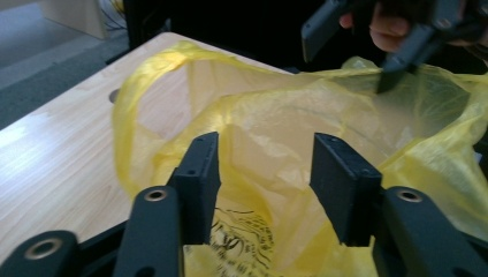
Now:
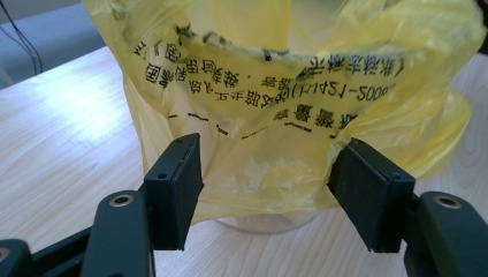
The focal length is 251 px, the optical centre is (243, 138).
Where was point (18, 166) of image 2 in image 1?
out of view
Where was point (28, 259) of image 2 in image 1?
on the gripper
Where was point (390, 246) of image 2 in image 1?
on the gripper
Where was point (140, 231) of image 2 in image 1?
on the gripper
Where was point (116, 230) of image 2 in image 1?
on the gripper
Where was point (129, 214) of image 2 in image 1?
on the gripper
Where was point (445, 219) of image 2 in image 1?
on the gripper
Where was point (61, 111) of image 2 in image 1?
out of view
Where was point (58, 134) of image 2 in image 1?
out of view
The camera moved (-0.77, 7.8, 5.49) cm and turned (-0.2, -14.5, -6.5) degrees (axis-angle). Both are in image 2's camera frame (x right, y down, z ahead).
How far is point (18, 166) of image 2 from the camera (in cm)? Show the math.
Same point in image 1: out of view, so can't triangulate
Depth by eye ≈ 22.9 cm
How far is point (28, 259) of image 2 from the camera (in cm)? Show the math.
Same point in image 1: it moves with the camera, so can't triangulate
Depth by eye ≈ 5.4 cm
